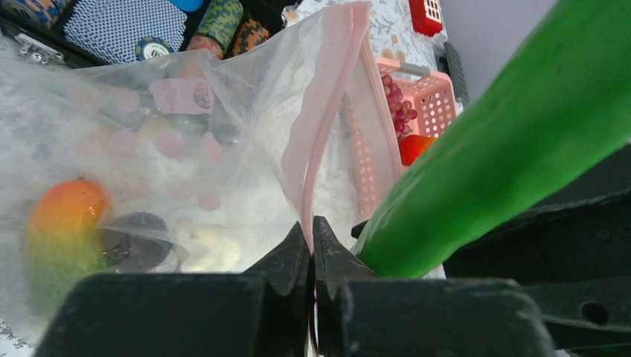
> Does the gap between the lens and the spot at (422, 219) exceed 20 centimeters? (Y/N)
N
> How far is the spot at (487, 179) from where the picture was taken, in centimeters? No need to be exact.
8
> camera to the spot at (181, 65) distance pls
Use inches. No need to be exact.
13
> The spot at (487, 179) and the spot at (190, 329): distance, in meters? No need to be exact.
0.07
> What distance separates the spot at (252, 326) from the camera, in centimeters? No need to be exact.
3
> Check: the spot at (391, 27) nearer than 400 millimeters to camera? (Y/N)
N
